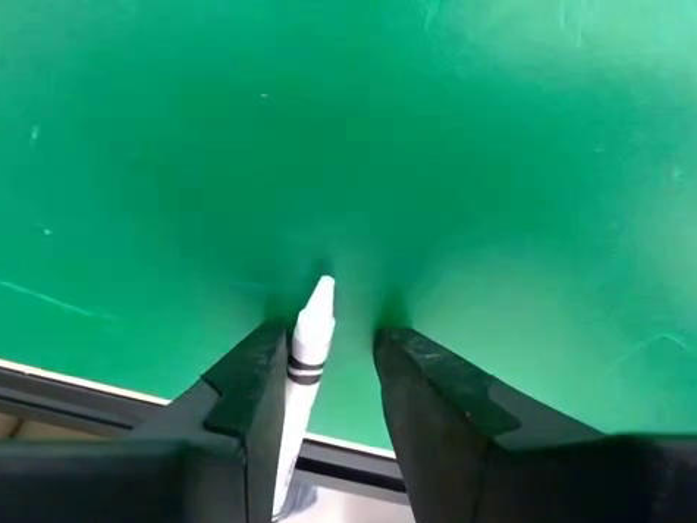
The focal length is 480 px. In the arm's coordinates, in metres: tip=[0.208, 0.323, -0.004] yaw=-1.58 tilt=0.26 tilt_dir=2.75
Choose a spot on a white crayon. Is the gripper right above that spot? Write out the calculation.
White crayon: pixel (307, 360)
Going straight down, the gripper lands at: (342, 340)
Offset right in the picture ≈ -0.007 m
Offset up in the picture ≈ -0.001 m
Picture right, in the arm's axes = (cos(yaw), sin(yaw)) = (cos(-1.58), sin(-1.58)) = (-0.009, -1.000)
Picture up, in the arm's axes = (-sin(yaw), cos(yaw)) = (1.000, -0.009)
Move = offset right × picture right + offset up × picture up = -0.007 × (-0.009, -1.000) + (-0.001) × (1.000, -0.009) = (-0.001, 0.007) m
Goal = tip + move = (0.208, 0.323) + (-0.001, 0.007) = (0.207, 0.330) m
Length of the move = √((-0.001)² + 0.007²) = 0.007 m
Lined up (within 0.02 m)? 0.007 < 0.02, so yes
